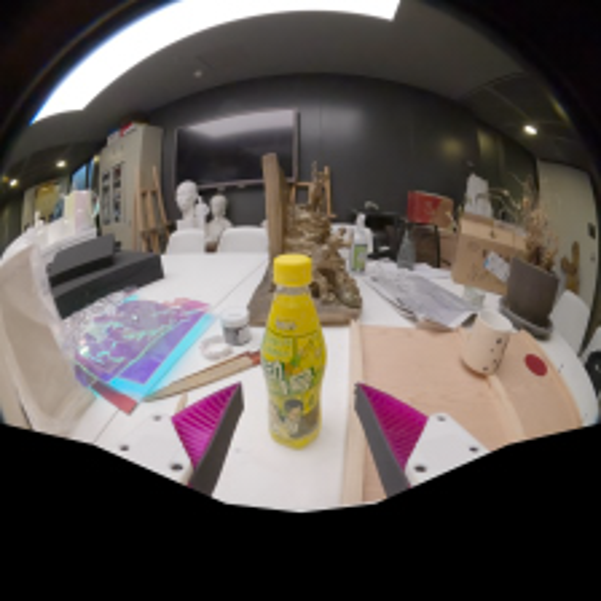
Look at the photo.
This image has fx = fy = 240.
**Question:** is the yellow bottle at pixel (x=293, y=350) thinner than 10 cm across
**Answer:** yep

